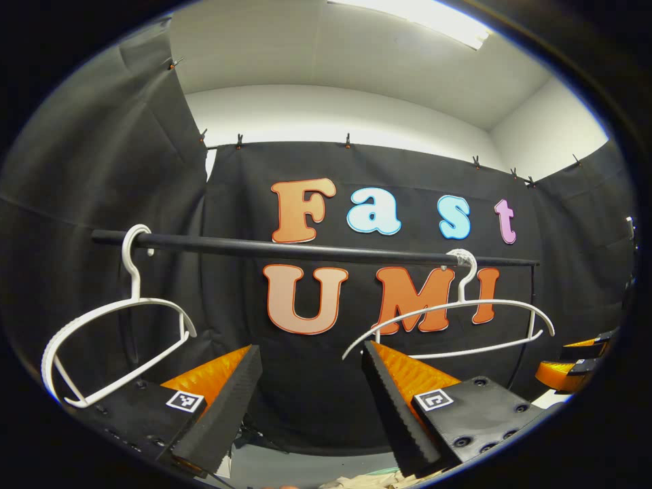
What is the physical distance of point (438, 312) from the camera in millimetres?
740

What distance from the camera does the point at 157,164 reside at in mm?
491

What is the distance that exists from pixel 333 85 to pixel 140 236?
224.3 centimetres

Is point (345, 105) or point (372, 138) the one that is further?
point (345, 105)

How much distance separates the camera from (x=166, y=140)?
50.8 centimetres

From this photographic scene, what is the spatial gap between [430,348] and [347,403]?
449 mm

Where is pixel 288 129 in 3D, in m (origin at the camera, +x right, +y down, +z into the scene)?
(-0.221, -0.816, 1.164)

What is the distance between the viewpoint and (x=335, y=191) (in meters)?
0.917

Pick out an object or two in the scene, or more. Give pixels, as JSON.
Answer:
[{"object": "bright strip light", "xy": [420, 17]}]

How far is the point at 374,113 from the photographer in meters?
1.333

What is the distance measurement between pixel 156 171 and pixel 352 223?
2.451ft

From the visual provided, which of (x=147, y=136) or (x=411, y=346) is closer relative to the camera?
(x=147, y=136)

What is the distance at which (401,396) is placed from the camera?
70 millimetres

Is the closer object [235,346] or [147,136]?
[147,136]

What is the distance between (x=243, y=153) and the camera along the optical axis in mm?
998

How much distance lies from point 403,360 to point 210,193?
1.004 metres

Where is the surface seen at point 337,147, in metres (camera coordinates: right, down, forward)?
(0.067, -0.586, 1.047)

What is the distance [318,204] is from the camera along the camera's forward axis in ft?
2.898
